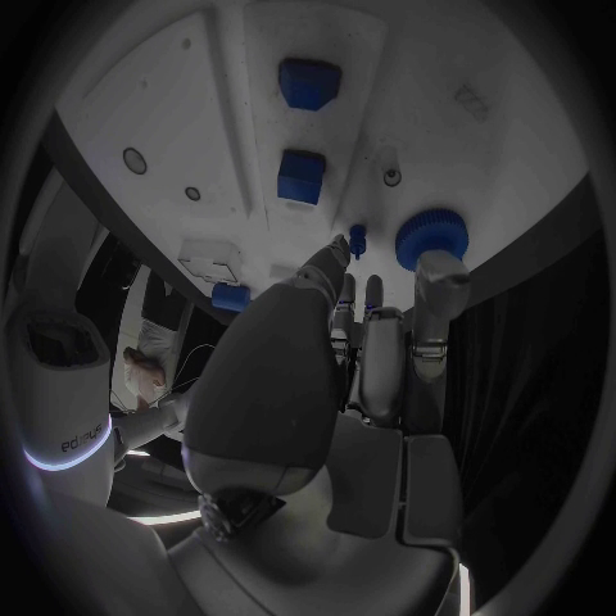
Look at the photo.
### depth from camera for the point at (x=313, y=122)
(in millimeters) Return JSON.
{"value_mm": 63}

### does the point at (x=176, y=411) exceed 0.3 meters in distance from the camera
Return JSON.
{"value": true}

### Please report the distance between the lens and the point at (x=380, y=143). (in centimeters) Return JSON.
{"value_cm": 7.1}

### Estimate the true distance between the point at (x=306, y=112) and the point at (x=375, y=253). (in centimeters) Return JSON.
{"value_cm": 11.7}

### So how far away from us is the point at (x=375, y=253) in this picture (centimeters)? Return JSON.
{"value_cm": 15.4}

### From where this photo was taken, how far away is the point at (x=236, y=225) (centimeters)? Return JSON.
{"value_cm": 14.4}

